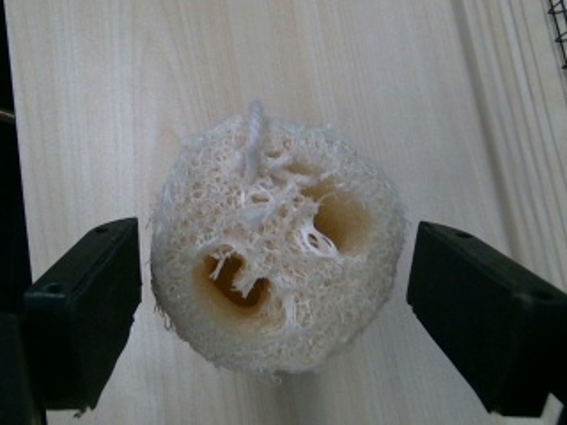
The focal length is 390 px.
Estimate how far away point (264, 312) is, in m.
0.09
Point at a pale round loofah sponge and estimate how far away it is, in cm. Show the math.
Position in the image: (279, 254)
Edges: (189, 344), (349, 145)
Size in the image = sqrt((349 - 189)^2 + (344 - 145)^2) = 255 px
Physical size: about 6.0 cm
Distance = focal length * physical size / size in the image = 390 * 6.0 / 255 = 9.2 cm
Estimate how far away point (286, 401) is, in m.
0.16
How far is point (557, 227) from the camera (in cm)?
15.9
